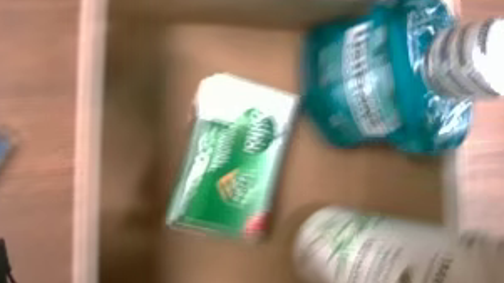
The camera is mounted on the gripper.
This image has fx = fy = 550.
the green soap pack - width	5.6cm.
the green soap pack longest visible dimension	8.8cm.
